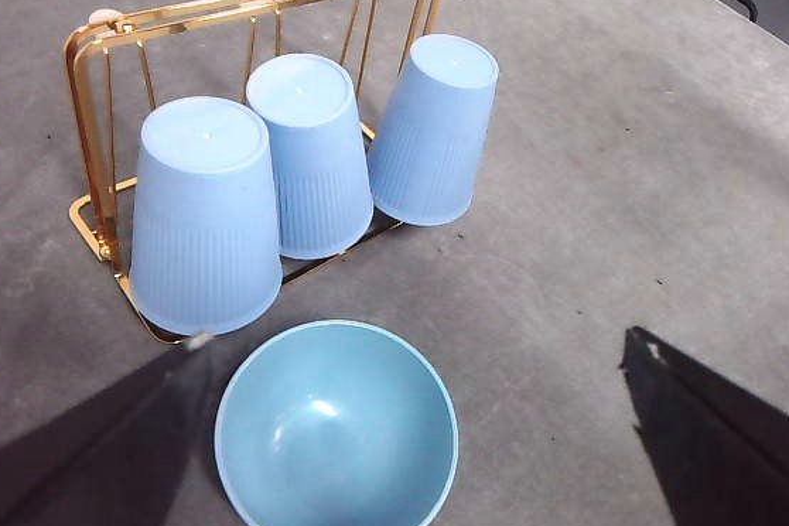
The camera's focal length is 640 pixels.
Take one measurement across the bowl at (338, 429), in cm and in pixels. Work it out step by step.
Actual size ≈ 12.0 cm
Edges: (215, 427), (457, 427)
Apparent size = 457 - 215 = 242 px
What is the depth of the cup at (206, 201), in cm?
33.9
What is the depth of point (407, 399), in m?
0.361
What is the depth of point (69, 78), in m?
0.299
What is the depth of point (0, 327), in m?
0.370
